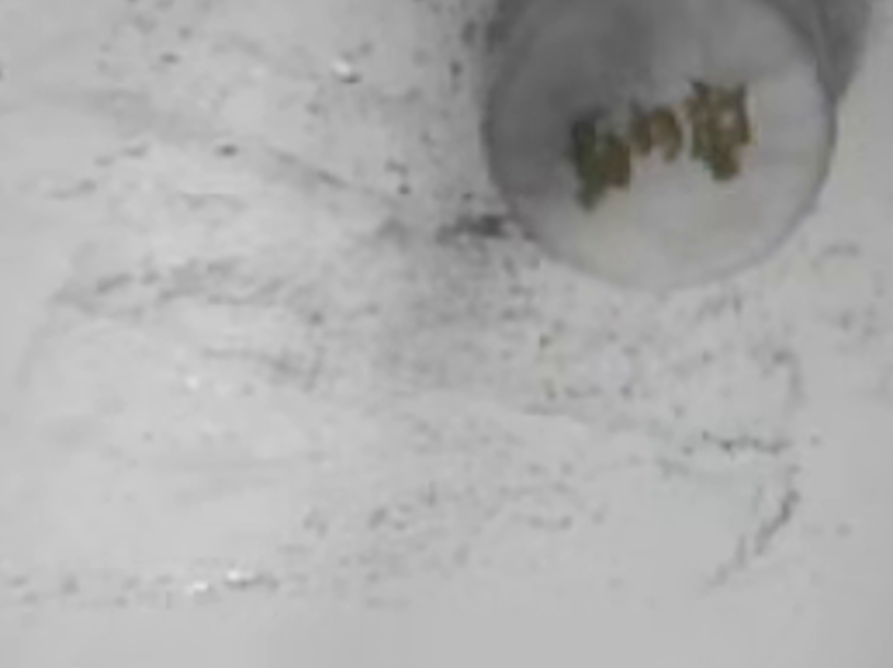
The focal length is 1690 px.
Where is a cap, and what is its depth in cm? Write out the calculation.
Position in the image: (659, 88)
Endpoints: (486, 95), (839, 95)
Span in the image = 839 - 486 = 353 px
Real span ≈ 2.8 cm
Distance = focal length · real span / span in the image = 1690 · 2.8 / 353 = 13.4 cm
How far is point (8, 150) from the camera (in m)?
0.152
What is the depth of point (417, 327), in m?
0.162
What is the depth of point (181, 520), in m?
0.178
